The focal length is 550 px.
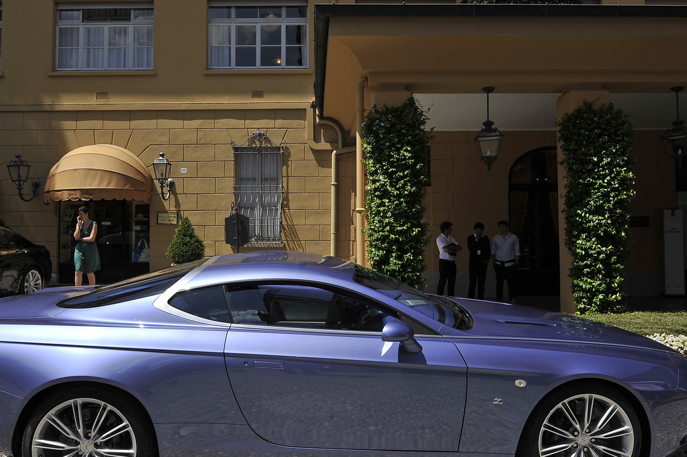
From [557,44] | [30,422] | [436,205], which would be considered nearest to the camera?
[30,422]

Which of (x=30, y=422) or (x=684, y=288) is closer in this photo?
(x=30, y=422)

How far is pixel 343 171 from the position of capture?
13.0 meters

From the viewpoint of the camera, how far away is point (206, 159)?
13.0 metres

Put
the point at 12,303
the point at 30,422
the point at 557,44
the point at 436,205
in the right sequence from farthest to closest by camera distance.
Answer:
1. the point at 436,205
2. the point at 557,44
3. the point at 12,303
4. the point at 30,422

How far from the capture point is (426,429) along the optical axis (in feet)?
9.69

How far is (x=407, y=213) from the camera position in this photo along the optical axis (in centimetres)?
770

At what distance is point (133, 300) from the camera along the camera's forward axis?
312 cm

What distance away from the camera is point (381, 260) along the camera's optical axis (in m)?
7.67

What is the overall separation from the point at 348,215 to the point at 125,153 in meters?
5.31

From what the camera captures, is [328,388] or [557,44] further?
[557,44]

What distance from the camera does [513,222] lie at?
13.0 m

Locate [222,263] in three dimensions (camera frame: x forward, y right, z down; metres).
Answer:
(3.43, -0.76, 0.22)

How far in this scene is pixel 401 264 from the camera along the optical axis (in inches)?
300

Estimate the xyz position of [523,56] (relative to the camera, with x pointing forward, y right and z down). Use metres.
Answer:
(7.83, 2.42, -2.32)

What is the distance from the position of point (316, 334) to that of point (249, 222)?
33.0 ft

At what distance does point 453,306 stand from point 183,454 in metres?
1.95

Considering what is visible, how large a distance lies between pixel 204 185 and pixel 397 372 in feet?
35.4

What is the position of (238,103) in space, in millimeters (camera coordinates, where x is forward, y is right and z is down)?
(13081, -2497, -2958)

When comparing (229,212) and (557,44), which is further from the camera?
(229,212)

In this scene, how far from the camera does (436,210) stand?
41.5ft

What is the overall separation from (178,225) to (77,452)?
1041cm

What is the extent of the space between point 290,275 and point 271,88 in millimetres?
10755
